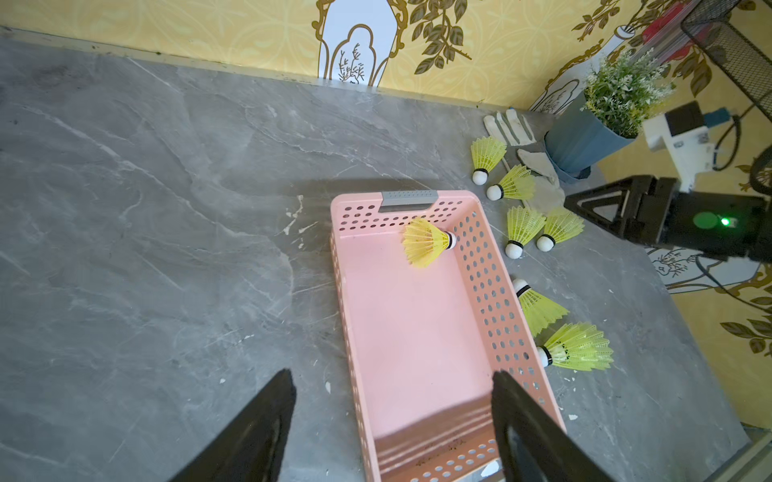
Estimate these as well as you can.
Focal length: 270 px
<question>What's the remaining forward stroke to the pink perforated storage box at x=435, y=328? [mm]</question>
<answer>211</answer>
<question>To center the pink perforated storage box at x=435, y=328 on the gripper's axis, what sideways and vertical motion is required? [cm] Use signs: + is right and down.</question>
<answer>(+6.5, +18.7)</answer>
